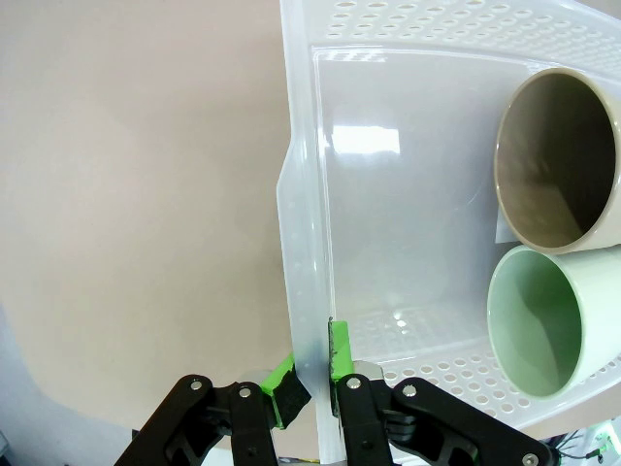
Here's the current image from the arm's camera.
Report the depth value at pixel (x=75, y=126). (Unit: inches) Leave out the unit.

9

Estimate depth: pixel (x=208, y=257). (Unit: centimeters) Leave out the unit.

25

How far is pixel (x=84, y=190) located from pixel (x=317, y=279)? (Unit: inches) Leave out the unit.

9

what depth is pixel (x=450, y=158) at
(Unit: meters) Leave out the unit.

0.21

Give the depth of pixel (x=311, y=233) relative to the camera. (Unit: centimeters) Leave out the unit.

12

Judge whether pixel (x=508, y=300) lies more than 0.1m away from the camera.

Yep.

